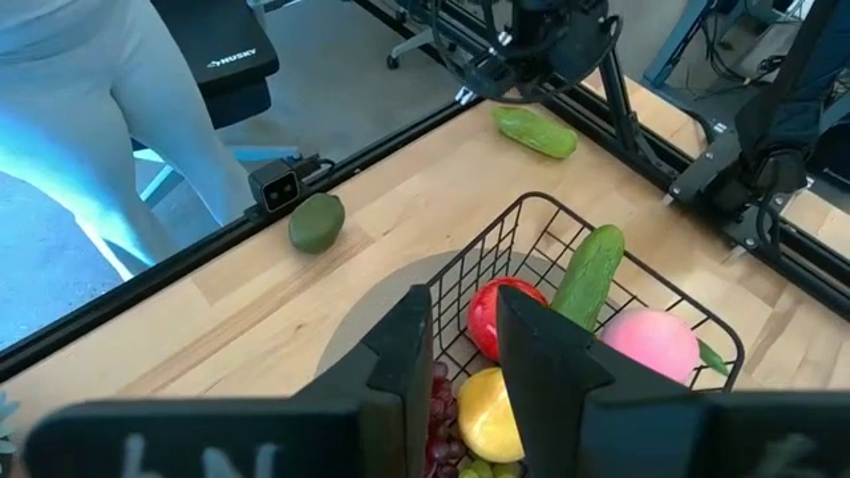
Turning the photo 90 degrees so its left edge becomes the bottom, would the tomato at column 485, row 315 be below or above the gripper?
Above.
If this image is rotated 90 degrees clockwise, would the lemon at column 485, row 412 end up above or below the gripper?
Below.
